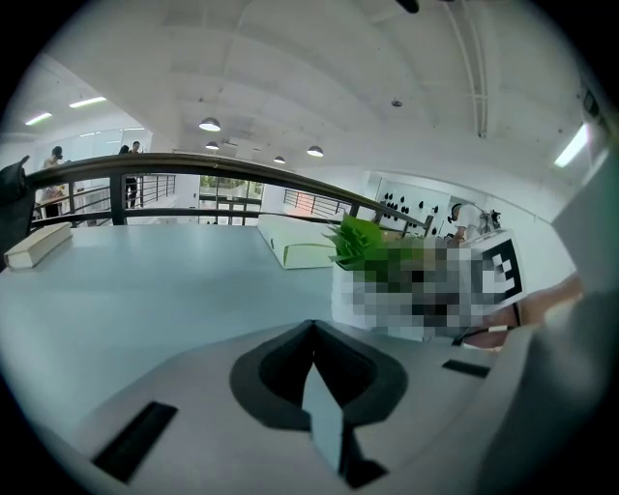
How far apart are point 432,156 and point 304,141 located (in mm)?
4638

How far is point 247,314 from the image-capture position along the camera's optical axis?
0.19m

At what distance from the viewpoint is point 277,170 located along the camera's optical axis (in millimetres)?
648

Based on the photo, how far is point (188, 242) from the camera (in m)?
0.34

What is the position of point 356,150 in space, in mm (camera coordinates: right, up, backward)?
(1571, 3242, -4148)

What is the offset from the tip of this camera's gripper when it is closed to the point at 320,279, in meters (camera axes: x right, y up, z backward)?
(0.019, -0.019, -0.217)

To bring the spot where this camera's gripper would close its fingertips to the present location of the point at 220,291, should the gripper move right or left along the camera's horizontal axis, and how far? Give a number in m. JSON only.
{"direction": "left", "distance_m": 0.157}

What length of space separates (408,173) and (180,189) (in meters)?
8.40

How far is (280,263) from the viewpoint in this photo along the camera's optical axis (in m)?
0.34

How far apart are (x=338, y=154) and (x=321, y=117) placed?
145.1cm

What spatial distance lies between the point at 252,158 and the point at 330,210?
4110 mm

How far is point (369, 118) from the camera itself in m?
3.11

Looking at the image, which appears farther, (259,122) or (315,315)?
(259,122)

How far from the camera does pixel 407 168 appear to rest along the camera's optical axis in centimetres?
305.7

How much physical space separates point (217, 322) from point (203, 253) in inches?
8.49

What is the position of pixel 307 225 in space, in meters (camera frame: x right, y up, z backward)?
(-0.006, 0.085, -0.537)

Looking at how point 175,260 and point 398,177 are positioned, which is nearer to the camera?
point 175,260

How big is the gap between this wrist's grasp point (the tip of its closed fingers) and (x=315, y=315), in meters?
0.12

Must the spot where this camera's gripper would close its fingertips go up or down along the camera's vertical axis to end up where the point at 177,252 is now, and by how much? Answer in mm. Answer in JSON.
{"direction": "up", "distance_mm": 43}

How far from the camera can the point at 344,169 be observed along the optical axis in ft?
16.22

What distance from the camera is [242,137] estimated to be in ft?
15.70

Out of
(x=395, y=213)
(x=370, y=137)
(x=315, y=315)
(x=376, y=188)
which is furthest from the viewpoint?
(x=376, y=188)

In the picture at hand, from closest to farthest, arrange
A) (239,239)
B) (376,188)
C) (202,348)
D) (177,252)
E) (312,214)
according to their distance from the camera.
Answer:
1. (202,348)
2. (177,252)
3. (239,239)
4. (376,188)
5. (312,214)

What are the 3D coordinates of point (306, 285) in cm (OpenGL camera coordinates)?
(-0.5, -7.7, -29.4)

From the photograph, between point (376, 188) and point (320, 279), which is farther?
point (376, 188)

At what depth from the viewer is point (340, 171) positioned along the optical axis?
5.08m

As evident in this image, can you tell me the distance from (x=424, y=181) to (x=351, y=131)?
2.91m
